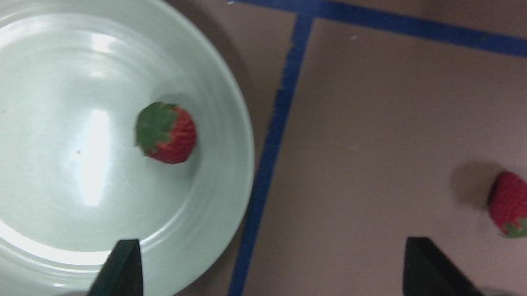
What's the approach-axis offset to the plate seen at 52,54 from the fingertips, in cm? Just the number.

8.2

What's the approach-axis offset to the strawberry seen at 164,127 from the fingertips, in cm? Just the number.

6.6

Relative to the hand, does the strawberry seen at 164,127 fall on the left or right?

left

